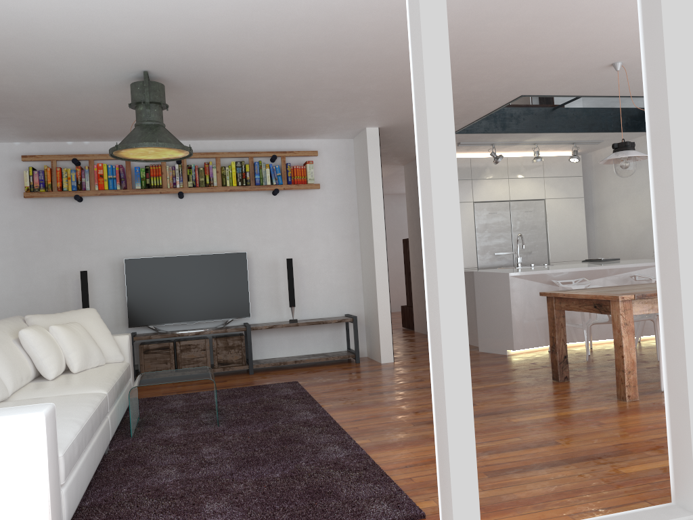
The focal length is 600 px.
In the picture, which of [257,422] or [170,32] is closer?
[170,32]

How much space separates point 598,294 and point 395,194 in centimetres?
871

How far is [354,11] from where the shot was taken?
3428mm

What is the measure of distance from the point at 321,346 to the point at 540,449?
3.75 m

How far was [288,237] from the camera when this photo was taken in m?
6.69

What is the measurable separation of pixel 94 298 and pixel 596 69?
5175 mm

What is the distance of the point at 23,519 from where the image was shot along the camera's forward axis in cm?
216

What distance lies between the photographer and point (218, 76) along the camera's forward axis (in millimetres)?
4407

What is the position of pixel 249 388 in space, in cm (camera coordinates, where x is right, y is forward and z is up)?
(-87, 537, -115)

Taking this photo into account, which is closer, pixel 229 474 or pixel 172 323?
pixel 229 474

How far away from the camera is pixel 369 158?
637 cm

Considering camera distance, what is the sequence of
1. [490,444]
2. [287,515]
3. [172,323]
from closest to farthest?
[287,515], [490,444], [172,323]

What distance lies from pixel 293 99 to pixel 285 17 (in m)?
1.67

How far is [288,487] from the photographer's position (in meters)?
2.86

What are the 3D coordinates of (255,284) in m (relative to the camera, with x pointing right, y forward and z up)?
(-1.00, 6.59, -0.26)

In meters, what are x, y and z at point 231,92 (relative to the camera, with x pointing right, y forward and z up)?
(-0.92, 4.82, 1.35)

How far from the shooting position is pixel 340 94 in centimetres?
508

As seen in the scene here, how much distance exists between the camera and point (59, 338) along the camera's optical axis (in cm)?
428

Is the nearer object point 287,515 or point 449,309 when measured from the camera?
point 449,309

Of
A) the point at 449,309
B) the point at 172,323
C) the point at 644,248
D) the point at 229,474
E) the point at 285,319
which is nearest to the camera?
the point at 449,309

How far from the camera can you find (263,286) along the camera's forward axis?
6.61 metres

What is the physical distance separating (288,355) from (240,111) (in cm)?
272

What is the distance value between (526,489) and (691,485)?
0.84 m
